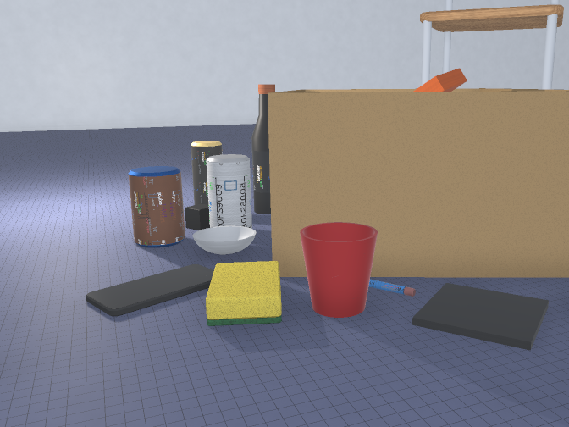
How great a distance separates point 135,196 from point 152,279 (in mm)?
185

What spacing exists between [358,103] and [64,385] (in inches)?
15.88

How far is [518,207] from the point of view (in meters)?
0.625

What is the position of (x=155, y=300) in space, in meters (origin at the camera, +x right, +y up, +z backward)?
(-0.137, -0.093, -0.594)

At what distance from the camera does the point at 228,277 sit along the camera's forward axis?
589mm

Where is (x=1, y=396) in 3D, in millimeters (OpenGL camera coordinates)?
(-213, -139, -429)

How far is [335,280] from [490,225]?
224 mm

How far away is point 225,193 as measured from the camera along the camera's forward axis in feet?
2.726

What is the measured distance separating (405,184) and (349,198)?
0.067 metres

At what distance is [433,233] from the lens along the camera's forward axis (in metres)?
0.641

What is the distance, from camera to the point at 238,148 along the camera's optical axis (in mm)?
2070

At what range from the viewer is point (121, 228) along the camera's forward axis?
925 millimetres

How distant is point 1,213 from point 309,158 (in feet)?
2.308

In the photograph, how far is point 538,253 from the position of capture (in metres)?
0.635

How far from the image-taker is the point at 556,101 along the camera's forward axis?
594 mm

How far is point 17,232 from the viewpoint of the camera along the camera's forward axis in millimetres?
914

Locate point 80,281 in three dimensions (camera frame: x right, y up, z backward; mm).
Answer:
(-245, -82, -676)
